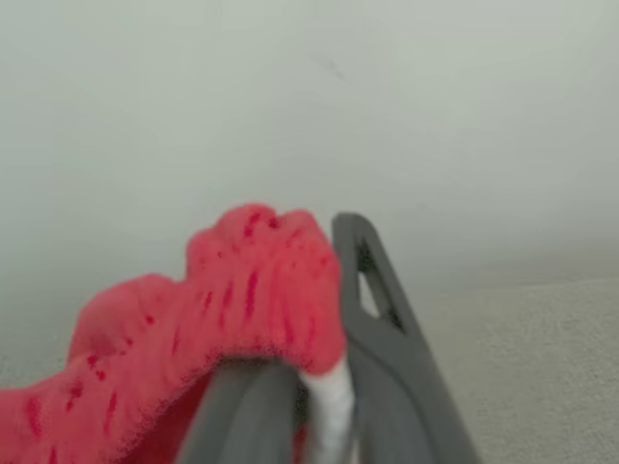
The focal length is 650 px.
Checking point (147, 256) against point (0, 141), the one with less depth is point (0, 141).
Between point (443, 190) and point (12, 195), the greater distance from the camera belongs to point (443, 190).
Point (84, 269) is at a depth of sixty-five centimetres.
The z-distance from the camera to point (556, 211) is seventy-four centimetres.
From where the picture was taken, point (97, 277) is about sixty-six centimetres away.
